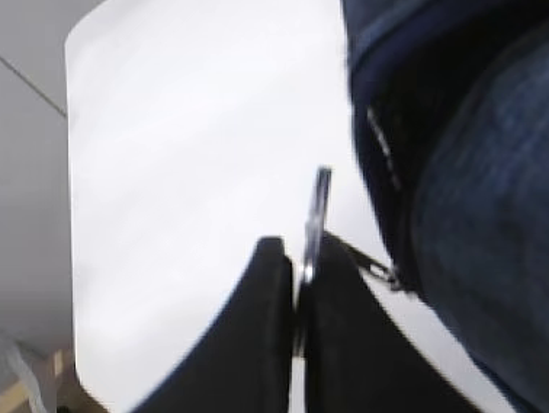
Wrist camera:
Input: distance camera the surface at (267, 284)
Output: 102 mm
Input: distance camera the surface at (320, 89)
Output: 413 mm
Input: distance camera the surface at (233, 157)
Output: 423 mm
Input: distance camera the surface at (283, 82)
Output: 439 mm
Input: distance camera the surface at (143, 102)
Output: 532 mm
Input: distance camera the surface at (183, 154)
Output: 457 mm
